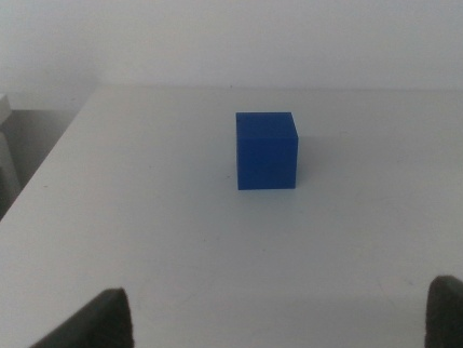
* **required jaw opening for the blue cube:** 51 millimeters
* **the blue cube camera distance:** 408 millimeters
